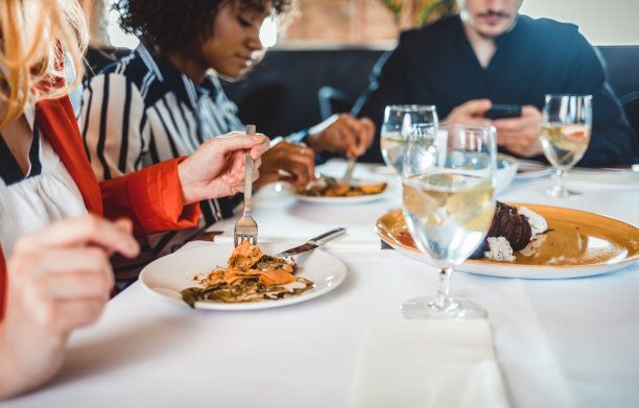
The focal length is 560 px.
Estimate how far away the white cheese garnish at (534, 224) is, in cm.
85.6
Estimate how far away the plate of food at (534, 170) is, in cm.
153.6
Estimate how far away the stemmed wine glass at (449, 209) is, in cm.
60.7
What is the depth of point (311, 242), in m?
0.845
